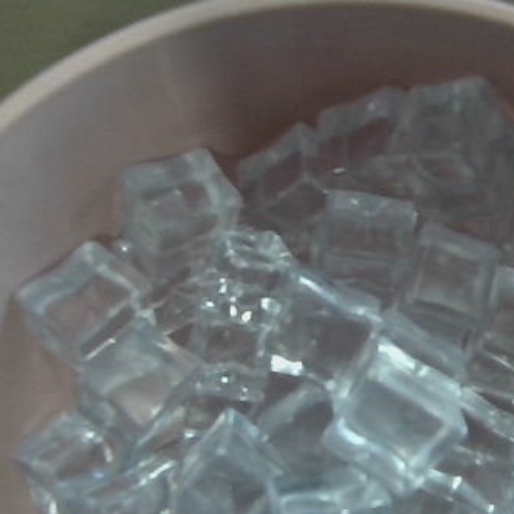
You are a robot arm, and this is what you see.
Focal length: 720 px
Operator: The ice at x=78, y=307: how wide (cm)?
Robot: 2.9
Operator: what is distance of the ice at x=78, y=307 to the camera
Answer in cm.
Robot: 17.4
